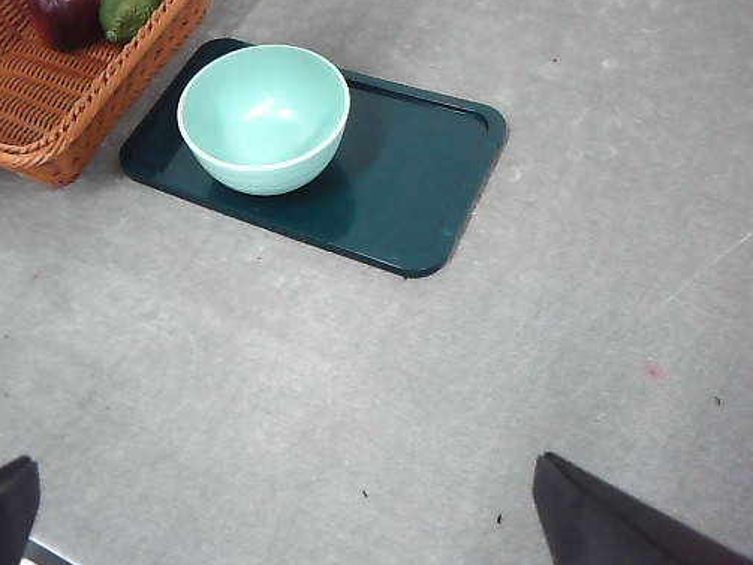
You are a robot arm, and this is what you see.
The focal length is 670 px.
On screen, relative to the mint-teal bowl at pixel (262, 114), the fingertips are lower.
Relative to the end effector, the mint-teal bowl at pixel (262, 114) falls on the left.
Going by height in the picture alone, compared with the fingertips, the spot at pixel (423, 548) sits lower.
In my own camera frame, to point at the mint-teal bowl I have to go up.
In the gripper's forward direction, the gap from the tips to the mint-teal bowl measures 431 mm.
